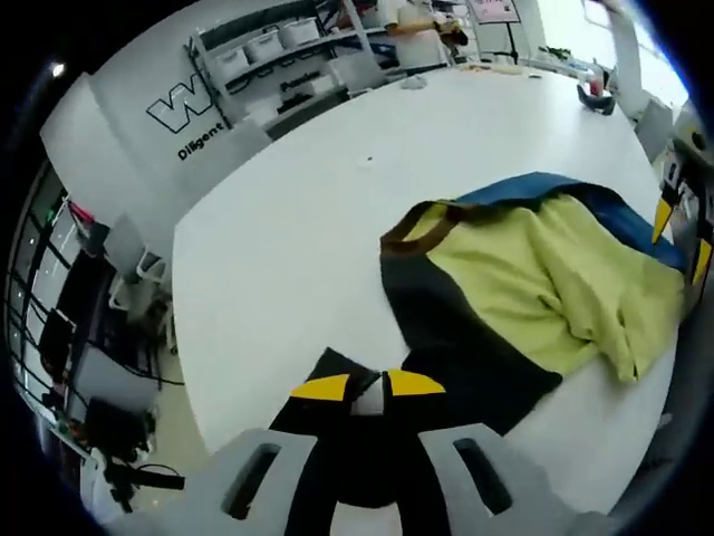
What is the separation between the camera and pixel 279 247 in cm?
33.6

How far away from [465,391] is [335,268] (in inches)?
7.50

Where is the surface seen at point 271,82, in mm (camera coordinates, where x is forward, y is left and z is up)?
(1805, 962, 1970)

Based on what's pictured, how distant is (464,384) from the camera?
0.497 ft

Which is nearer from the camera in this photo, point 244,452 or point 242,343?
point 244,452

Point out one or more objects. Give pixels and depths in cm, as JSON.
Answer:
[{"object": "white table", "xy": [301, 223], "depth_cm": 35.4}]

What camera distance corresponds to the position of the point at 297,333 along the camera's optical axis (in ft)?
0.776

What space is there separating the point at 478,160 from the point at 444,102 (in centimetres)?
40.0

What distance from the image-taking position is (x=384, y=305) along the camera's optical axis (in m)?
0.226

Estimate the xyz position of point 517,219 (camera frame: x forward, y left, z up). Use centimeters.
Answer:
(21.6, -17.0, 5.3)

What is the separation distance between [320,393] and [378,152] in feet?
1.458

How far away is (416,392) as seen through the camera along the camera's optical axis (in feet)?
0.276

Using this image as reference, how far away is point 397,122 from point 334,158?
20.4 centimetres

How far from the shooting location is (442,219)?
0.250 m

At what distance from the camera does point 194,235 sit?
1.688 feet

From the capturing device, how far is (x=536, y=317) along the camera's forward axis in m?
0.162

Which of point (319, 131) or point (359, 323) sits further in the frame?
point (319, 131)

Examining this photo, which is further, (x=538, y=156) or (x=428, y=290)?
(x=538, y=156)
